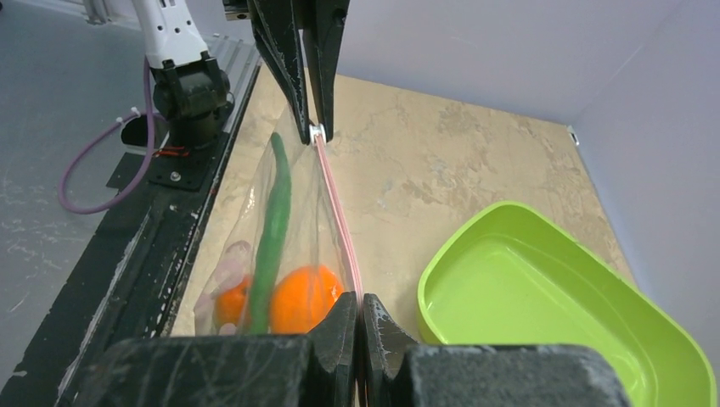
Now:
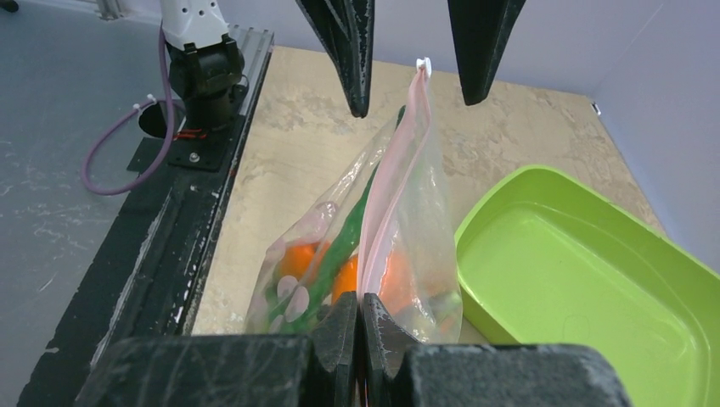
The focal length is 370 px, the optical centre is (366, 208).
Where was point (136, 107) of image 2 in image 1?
[119, 120]
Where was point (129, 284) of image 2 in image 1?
[102, 306]
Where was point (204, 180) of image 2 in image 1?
[184, 199]
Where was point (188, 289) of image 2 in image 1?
[161, 313]
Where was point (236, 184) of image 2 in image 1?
[216, 204]
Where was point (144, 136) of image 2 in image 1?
[126, 151]
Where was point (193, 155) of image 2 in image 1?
[174, 174]
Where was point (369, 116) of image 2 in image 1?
[351, 139]
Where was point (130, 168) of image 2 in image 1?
[109, 184]
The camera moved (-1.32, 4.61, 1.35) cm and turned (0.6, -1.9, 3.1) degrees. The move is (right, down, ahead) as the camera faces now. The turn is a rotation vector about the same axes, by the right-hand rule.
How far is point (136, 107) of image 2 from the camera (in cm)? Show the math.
In image 1: (119, 120)
Lens distortion: small
With the camera's turn undone = (119, 120) rotated by (-0.6, 1.9, -3.1) degrees = (133, 139)
Parallax in y = 139 - 107 = 32 px
Pixels from centre = 139 - 208 = -69 px
Depth = (focal length * move down - pixels from centre * move ahead) / parallax = (370 * 4.61 - (-69) * 1.35) / 32 = (1705.7 - (-93.15)) / 32 = 1798.85 / 32 = 56.2 cm
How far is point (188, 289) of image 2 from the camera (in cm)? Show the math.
In image 1: (161, 313)
Lens distortion: small
With the camera's turn undone = (161, 313) rotated by (-0.6, 1.9, -3.1) degrees = (182, 326)
Parallax in y = 326 - 289 = 37 px
Pixels from centre = 326 - 208 = 118 px
Depth = (focal length * move down - pixels from centre * move ahead) / parallax = (370 * 4.61 - 118 * 1.35) / 37 = (1705.7 - 159.3) / 37 = 1546.4 / 37 = 41.8 cm
